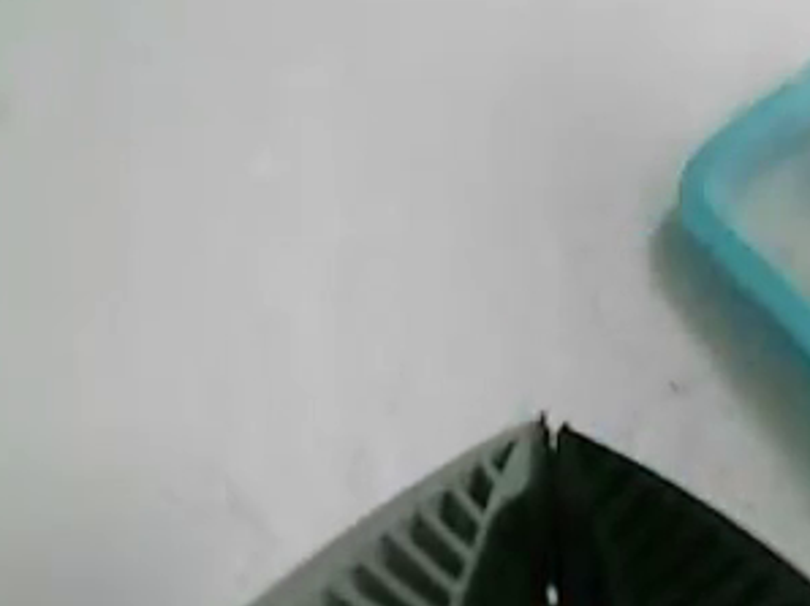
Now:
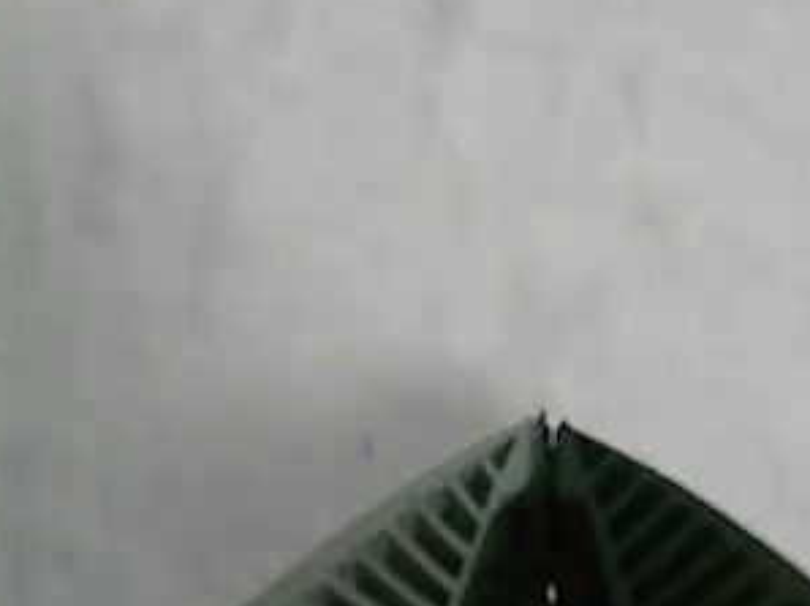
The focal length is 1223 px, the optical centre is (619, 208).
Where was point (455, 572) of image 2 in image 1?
on the gripper
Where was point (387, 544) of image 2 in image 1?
on the gripper
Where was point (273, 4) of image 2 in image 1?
out of view
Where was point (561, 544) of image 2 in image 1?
on the gripper
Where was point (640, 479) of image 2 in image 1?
on the gripper
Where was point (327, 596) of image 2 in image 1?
on the gripper
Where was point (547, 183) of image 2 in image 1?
out of view
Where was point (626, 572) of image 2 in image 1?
on the gripper
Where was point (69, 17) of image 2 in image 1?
out of view
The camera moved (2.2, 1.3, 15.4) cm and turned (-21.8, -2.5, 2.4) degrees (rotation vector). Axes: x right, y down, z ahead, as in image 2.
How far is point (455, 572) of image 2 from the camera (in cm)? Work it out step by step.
Same point in image 1: it moves with the camera, so can't triangulate
Estimated depth ~ 10.7 cm
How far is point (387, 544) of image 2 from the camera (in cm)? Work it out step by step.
Same point in image 1: it moves with the camera, so can't triangulate
Estimated depth ~ 10.8 cm
